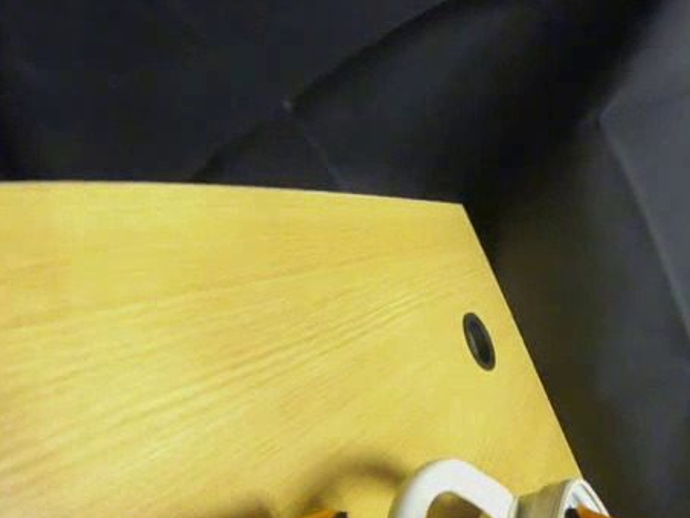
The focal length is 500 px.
<question>How far does the camera sit from the surface at x=274, y=147 in cm?</question>
<answer>61.7</answer>
<question>How far does the camera sit from the surface at x=478, y=26 in cm?</question>
<answer>47.3</answer>
<question>How far does the camera sit from the surface at x=596, y=188 in cm?</question>
<answer>44.6</answer>
